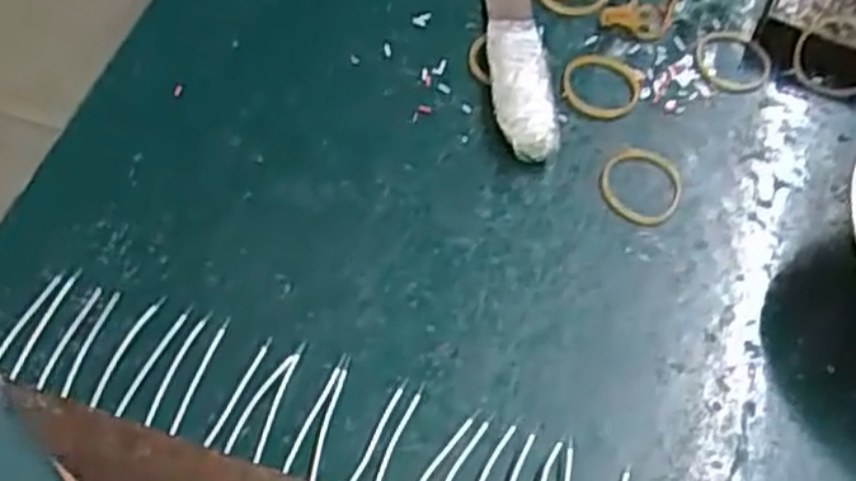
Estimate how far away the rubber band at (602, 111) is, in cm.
33.5
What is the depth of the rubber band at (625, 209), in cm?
31.5
